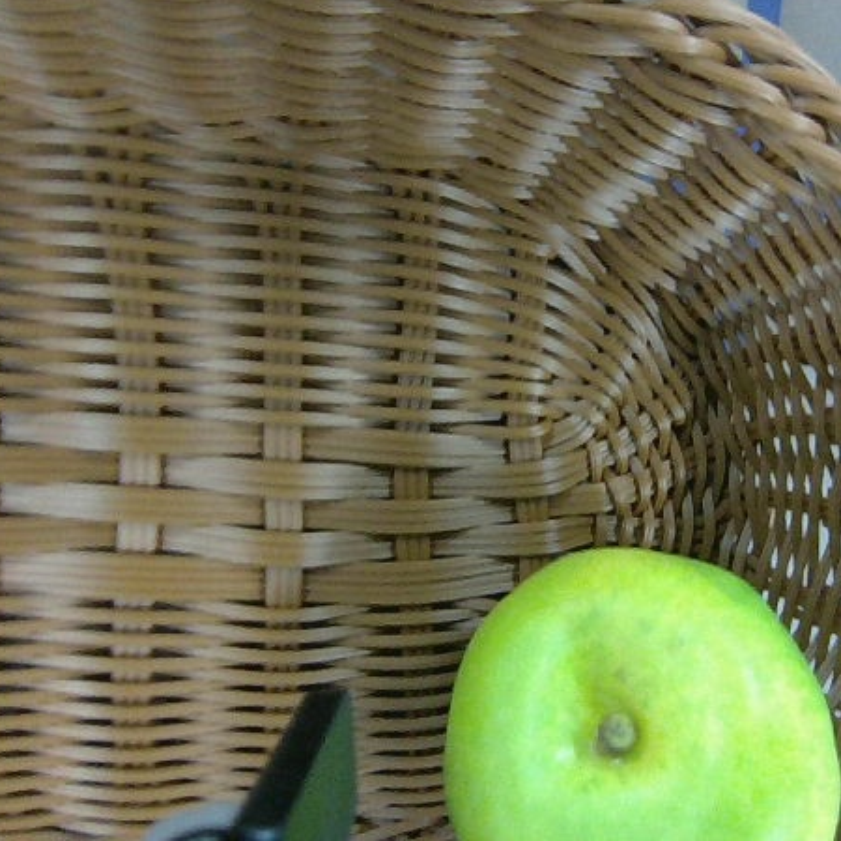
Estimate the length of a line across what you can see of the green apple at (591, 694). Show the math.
Physical size ≈ 8.1 cm
Edges: (453, 694), (823, 694)
Apparent size = 823 - 453 = 370 px
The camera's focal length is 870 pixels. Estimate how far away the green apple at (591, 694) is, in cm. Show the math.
Depth = focal length · physical size / apparent size = 870 · 8.1 / 370 = 19.0 cm
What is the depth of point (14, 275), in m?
0.189
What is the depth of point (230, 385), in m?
0.203
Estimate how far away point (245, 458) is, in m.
0.207
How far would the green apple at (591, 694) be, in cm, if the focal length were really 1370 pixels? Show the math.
Depth = focal length · physical size / apparent size = 1370 · 8.1 / 370 = 30.0 cm
